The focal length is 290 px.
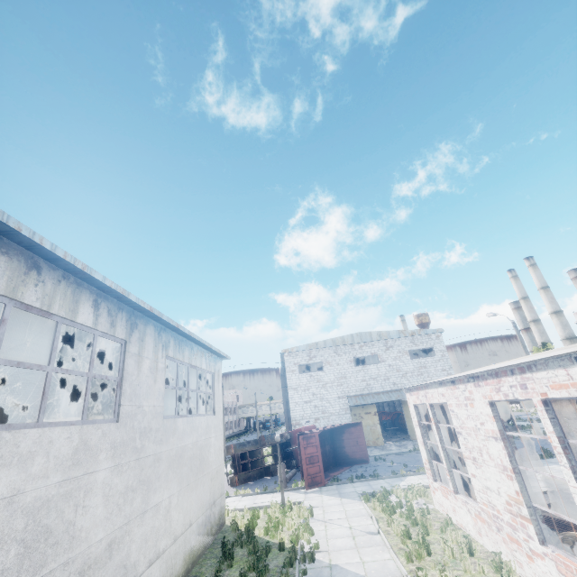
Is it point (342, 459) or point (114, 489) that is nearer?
point (114, 489)

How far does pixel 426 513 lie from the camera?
1177 cm

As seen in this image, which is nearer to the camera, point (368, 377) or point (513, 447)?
point (513, 447)

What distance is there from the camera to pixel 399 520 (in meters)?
11.9

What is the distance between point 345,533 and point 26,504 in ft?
36.5

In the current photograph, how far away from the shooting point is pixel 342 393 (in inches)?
1262

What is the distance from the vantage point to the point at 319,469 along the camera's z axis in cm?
1853

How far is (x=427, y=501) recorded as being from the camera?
13.6 metres

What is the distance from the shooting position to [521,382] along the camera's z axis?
6.61 meters

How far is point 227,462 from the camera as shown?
32500mm

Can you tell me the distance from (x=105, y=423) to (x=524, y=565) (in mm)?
11101

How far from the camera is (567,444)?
5762 millimetres

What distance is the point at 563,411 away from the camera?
8930 mm

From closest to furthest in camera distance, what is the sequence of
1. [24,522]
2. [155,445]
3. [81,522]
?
[24,522]
[81,522]
[155,445]

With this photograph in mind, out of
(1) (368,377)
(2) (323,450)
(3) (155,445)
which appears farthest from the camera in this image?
(1) (368,377)

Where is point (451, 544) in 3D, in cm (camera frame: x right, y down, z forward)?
(522, 819, 925)

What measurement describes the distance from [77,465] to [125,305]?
3964 mm

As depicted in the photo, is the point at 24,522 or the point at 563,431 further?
the point at 563,431

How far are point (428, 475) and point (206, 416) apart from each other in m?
10.4

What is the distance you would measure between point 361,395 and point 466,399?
24233 mm

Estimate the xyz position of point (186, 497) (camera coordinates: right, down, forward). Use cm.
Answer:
(-367, 748, 1034)

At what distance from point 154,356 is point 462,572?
10.9 m

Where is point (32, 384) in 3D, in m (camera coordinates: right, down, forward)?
(-15.24, 5.70, 17.14)
